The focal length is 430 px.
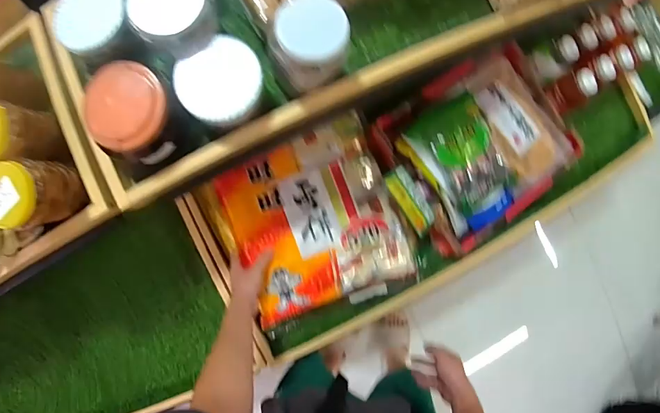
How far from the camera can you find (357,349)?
4.898 feet

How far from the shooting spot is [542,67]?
2.827 feet

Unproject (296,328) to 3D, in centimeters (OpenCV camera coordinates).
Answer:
(-6.8, 25.8, 88.1)

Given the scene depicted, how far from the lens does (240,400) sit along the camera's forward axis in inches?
18.61

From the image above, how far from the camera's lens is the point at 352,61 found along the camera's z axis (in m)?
0.548

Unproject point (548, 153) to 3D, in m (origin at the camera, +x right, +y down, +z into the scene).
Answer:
(0.451, -0.108, 0.794)

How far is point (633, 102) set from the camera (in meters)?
0.978

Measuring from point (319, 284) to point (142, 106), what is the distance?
505mm

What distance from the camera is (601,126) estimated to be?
97.0 centimetres

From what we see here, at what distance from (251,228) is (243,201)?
5.4cm

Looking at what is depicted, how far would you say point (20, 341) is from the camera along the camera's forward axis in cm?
83.4

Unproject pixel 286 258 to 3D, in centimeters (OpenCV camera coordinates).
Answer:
(-8.2, 9.7, 79.7)

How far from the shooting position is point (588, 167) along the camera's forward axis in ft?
3.168

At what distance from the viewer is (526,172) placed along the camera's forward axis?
82.0cm
